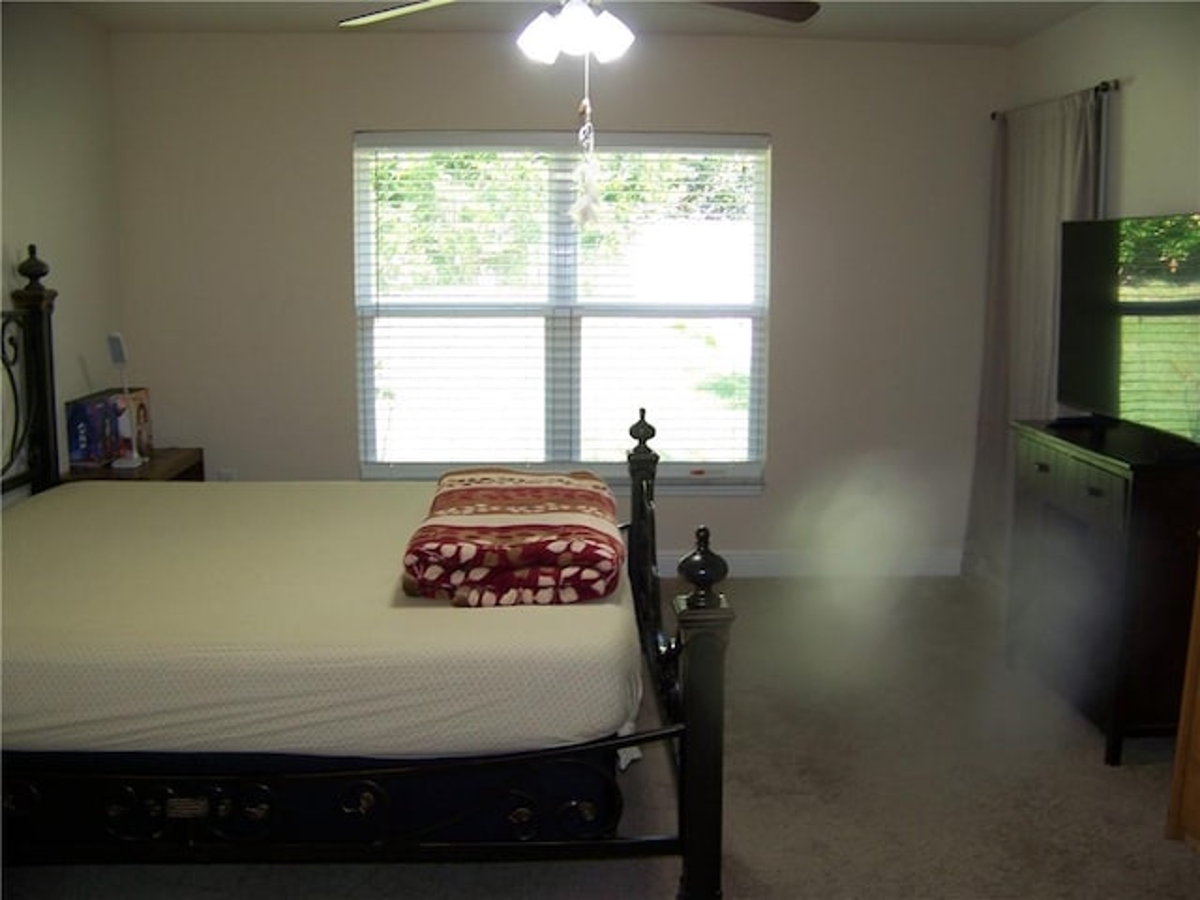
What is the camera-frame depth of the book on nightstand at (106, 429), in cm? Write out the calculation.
Opposite edges: (66, 429), (152, 429)
True span parallel to the image plane: about 31.6 cm
Span in pixels = 152 - 66 = 86 px
Focal length: about 1250 px
Distance from the camera = focal length * true span / span in pixels = 1250 * 31.6 / 86 = 459.3 cm
